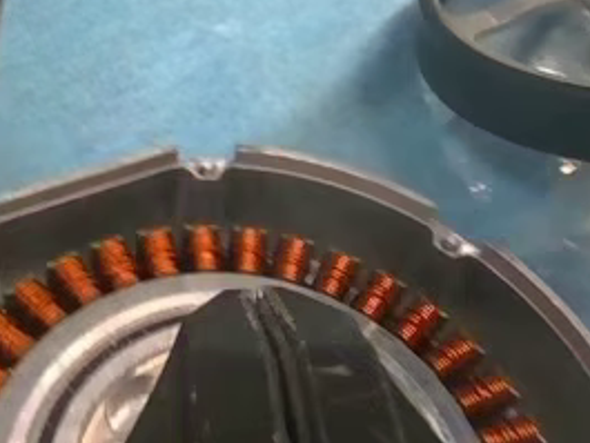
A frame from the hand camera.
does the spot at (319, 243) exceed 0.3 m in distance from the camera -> Nope.
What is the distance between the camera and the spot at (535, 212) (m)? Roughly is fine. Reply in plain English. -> From where the picture was taken, the spot at (535, 212) is about 0.18 m away.
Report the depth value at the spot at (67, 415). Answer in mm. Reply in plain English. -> In camera coordinates, the spot at (67, 415) has a depth of 96 mm.
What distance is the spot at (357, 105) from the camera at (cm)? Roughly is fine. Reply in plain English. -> Seen from the camera, the spot at (357, 105) lies at a depth of 19 cm.
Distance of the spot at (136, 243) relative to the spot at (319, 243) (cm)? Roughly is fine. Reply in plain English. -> The actual distance between the spot at (319, 243) and the spot at (136, 243) is close to 3 cm.
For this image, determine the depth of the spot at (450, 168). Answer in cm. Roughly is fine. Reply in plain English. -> The camera is separated from the spot at (450, 168) by 18 cm.
